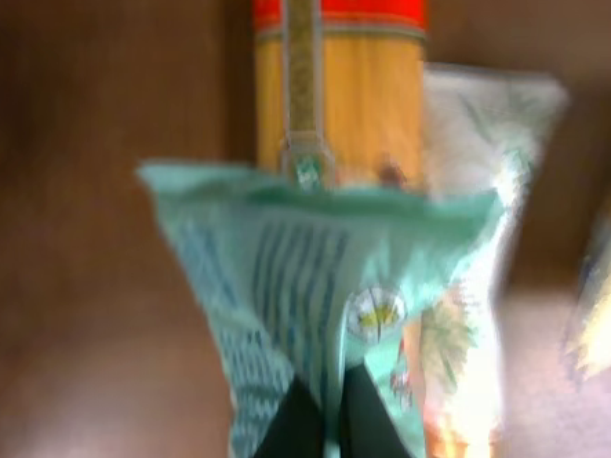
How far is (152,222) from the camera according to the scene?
9.94 inches

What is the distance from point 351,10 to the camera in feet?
0.68

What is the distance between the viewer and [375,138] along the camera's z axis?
21.6 cm

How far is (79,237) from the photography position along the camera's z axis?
251 mm

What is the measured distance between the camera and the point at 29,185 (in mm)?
245

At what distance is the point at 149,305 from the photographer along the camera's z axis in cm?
26.0

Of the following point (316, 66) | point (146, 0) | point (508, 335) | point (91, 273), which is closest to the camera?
point (316, 66)

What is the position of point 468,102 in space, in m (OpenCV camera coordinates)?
(0.087, -0.067, 0.232)

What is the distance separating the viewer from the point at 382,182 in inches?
8.63

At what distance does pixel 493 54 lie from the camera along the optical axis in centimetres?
25.1

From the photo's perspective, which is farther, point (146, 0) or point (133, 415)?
point (133, 415)

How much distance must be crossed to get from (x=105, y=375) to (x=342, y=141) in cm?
18.9

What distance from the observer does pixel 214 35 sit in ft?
0.78

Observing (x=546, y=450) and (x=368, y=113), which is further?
(x=546, y=450)

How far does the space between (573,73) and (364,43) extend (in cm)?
14.1

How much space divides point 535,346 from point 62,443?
29.5 centimetres

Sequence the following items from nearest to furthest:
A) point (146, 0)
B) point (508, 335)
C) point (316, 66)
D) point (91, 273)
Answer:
1. point (316, 66)
2. point (146, 0)
3. point (91, 273)
4. point (508, 335)

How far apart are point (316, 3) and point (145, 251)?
0.16 m

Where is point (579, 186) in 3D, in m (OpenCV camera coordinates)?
(0.172, -0.026, 0.267)

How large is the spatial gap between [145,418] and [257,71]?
0.21m

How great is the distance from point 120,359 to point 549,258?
266 mm

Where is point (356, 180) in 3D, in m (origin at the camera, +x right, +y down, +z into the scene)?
(0.025, -0.024, 0.217)

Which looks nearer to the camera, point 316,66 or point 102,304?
point 316,66
